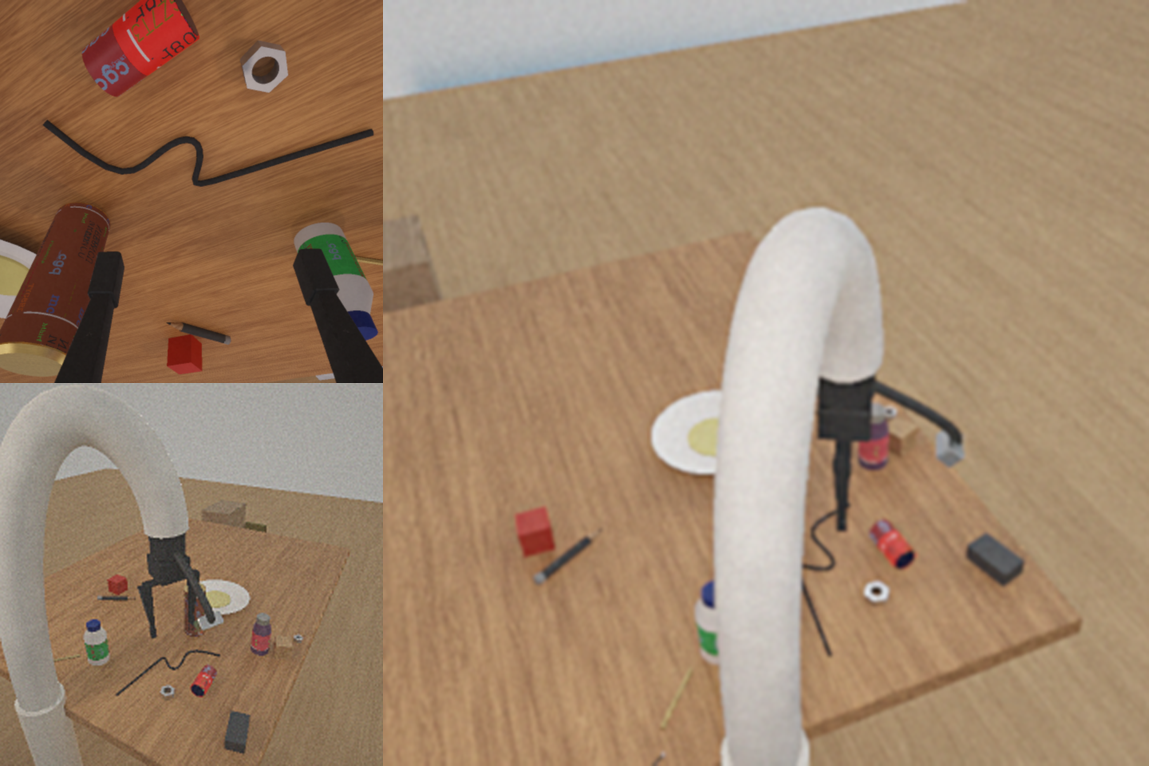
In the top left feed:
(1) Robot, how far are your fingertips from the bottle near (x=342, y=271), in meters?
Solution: Roughly 0.178m.
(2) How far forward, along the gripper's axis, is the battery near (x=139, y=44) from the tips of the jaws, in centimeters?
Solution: Estimated 9.1cm.
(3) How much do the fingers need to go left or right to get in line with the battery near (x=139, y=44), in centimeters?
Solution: 3.4cm to the left or so.
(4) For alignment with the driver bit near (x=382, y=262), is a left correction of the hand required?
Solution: No
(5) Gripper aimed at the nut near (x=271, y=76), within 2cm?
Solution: No
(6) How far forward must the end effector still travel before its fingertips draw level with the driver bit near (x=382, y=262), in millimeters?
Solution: Roughly 114mm.
